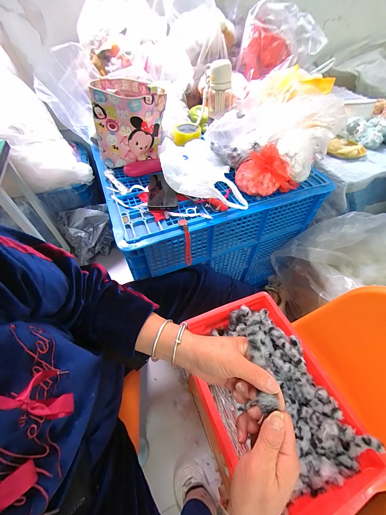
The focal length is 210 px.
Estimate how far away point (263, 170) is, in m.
0.530
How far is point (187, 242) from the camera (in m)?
0.555
